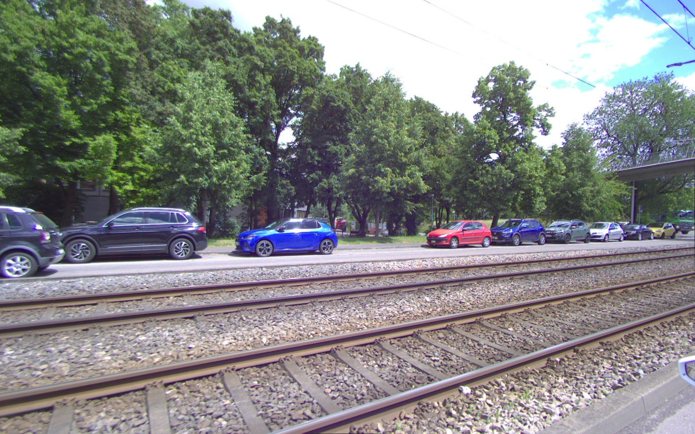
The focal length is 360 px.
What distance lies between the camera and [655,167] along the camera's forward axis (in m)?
35.5

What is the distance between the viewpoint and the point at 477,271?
10431 mm

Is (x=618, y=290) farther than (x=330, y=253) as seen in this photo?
No

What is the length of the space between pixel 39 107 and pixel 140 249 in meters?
10.4

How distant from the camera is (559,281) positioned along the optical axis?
883cm

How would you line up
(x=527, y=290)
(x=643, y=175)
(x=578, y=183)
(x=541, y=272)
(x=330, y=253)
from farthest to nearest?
(x=643, y=175) > (x=578, y=183) > (x=330, y=253) > (x=541, y=272) > (x=527, y=290)

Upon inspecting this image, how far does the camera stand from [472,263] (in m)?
11.2

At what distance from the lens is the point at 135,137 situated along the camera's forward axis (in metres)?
17.7

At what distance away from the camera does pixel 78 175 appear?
20090 mm

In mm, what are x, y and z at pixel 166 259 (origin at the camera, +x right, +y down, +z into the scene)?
(-5799, 1211, 11266)

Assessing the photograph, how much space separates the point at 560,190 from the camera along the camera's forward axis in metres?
32.2

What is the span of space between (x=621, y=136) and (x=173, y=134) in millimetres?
54934

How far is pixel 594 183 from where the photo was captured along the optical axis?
3282cm

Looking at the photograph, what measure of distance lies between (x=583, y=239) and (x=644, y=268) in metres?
15.0

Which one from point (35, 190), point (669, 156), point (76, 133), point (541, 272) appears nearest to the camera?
point (541, 272)

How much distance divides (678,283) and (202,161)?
16.7 m

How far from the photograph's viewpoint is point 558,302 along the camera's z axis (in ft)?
22.8

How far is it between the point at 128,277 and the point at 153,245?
14.5 ft

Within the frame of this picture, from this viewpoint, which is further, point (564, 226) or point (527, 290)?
point (564, 226)

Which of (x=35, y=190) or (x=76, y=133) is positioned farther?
(x=35, y=190)

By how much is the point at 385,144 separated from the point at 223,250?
9932 mm

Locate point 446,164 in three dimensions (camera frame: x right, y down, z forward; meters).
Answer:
(7.59, -4.15, 27.97)

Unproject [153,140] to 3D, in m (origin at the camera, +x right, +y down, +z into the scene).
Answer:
(-8.41, -3.27, 15.22)
